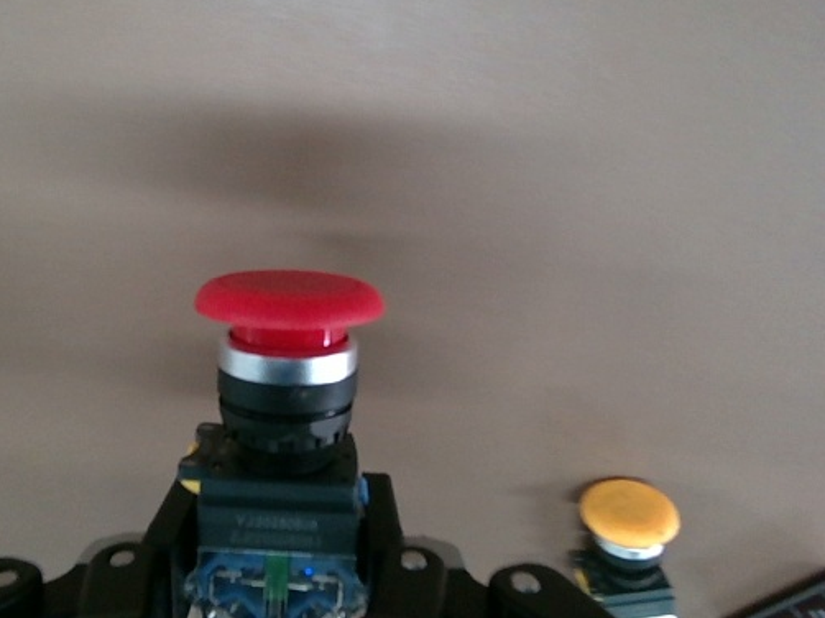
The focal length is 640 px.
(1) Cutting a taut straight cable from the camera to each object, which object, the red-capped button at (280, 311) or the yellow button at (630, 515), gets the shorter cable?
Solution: The red-capped button
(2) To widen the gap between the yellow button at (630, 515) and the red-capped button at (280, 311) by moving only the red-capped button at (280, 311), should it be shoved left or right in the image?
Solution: Left
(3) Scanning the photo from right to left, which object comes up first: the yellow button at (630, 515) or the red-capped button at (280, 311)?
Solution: The yellow button
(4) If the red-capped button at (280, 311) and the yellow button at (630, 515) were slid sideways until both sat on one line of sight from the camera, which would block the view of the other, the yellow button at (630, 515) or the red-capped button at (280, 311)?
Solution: The red-capped button
